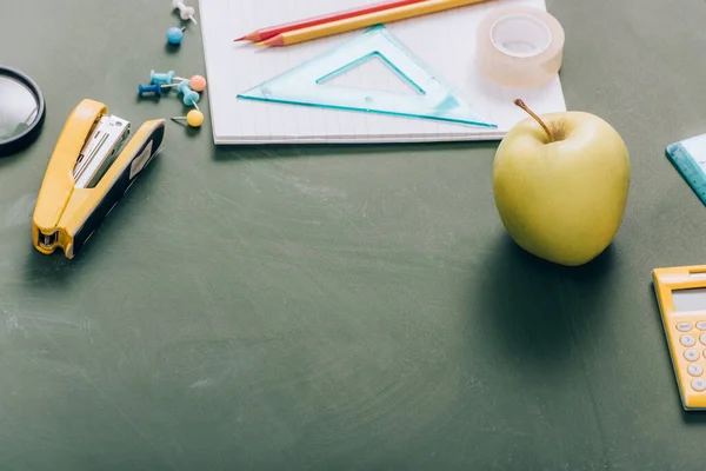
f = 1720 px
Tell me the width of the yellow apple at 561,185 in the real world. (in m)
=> 0.073 meters
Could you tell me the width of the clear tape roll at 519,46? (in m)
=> 0.051 meters
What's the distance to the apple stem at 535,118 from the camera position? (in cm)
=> 92.3 centimeters
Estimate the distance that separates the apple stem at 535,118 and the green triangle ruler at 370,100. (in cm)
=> 12.0 centimeters
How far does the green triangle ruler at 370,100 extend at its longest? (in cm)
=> 15.2 centimeters
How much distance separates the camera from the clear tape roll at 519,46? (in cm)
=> 103.3 centimeters
